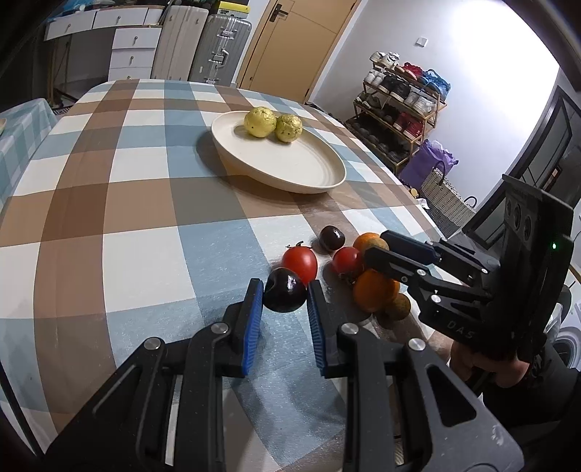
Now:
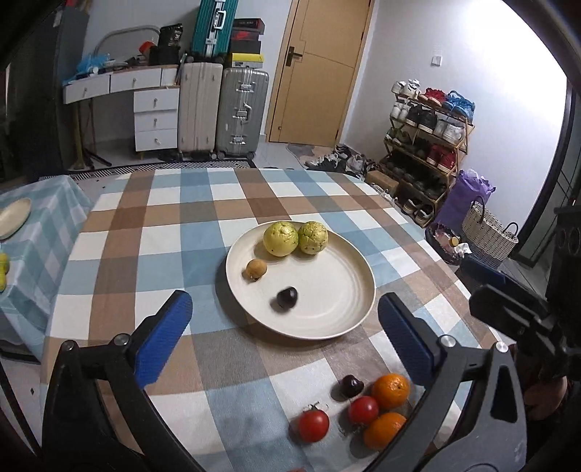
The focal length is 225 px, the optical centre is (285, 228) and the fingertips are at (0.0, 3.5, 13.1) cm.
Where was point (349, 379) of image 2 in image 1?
[329, 229]
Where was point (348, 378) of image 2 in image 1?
[328, 228]
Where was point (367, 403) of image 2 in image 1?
[353, 253]
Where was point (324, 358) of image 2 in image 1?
[301, 214]
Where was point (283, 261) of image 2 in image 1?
[260, 141]
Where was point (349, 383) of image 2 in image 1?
[330, 233]
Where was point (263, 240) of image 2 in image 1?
[243, 122]
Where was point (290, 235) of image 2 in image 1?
[270, 116]
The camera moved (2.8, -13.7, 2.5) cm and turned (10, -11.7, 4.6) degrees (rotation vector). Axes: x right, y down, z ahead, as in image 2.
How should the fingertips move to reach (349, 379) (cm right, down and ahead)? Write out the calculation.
Match in image 1: (329, 229)
Lens distortion: too large to triangulate
Depth by eye ≈ 20.4 cm
Right of the camera ≈ 7.3 cm
Down from the camera ≈ 17.1 cm
From the fingertips = (right, down, depth) - fingertips = (7.3, 17.1, 20.4) - (0.0, 3.5, 13.1) = (7.3, 13.6, 7.3) cm
Between the fingers? no
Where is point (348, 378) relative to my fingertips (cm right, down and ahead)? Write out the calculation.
Match in image 1: (328, 228)
Lens distortion: too large to triangulate
Depth by eye ≈ 20.7 cm
Right of the camera ≈ 7.2 cm
Down from the camera ≈ 17.2 cm
From the fingertips = (right, down, depth) - fingertips = (7.2, 17.2, 20.7) - (0.0, 3.5, 13.1) = (7.2, 13.7, 7.6) cm
Between the fingers? no
